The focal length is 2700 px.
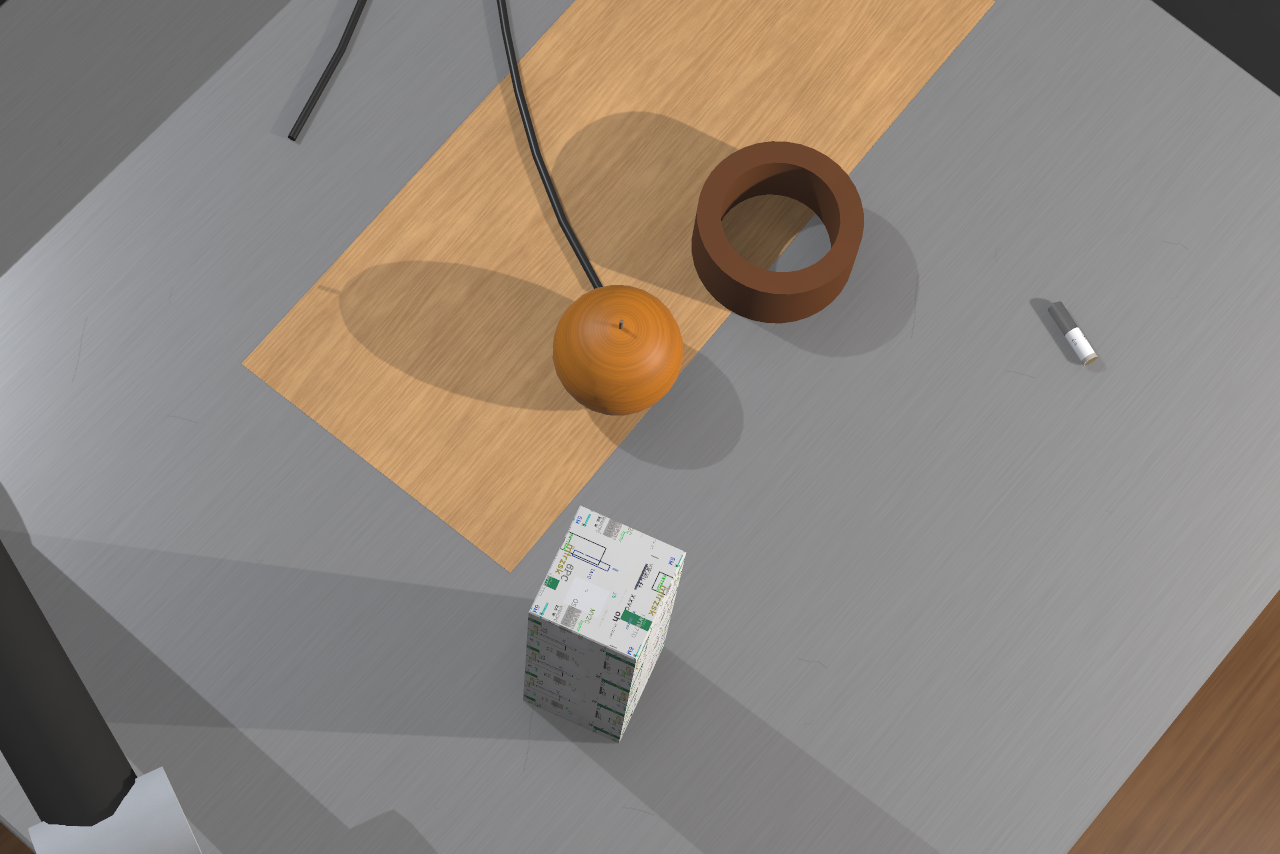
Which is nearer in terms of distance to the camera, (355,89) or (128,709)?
(128,709)

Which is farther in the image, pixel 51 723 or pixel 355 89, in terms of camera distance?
pixel 355 89

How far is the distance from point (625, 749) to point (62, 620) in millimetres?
351

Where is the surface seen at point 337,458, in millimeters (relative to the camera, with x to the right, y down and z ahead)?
(-189, 20, 1691)

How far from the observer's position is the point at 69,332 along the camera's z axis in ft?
5.609

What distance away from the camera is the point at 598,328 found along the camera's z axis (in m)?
1.651

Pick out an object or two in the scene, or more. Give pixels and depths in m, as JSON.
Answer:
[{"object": "box", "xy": [600, 623], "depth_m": 1.463}]

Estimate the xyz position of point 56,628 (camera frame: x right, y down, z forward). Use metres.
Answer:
(-0.355, 0.122, 1.643)

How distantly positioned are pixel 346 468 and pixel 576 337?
16.9cm

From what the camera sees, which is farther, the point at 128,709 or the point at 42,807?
the point at 128,709

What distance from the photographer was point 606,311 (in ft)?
5.431

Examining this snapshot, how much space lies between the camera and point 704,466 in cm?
170.3

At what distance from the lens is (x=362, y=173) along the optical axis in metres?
1.759

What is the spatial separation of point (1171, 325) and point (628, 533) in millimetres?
461

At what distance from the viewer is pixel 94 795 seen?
1.174m

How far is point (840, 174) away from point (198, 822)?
0.568 m

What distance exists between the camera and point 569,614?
146.4cm

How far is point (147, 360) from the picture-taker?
170.6 cm
